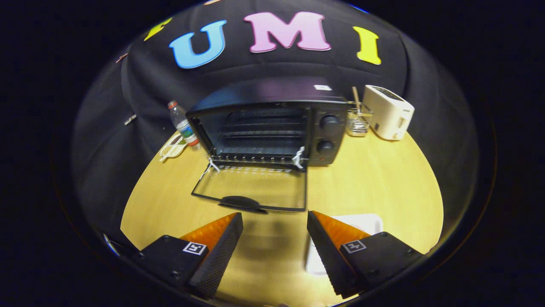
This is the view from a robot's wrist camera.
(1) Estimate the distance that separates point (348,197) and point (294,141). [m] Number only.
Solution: 0.209
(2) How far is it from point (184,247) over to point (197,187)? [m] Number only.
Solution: 0.323
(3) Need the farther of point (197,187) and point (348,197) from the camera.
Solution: point (197,187)
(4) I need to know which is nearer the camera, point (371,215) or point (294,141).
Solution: point (371,215)
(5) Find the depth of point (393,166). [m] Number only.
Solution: 0.297
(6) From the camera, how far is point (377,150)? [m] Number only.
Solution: 0.352
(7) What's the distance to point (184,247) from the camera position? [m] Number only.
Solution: 0.058
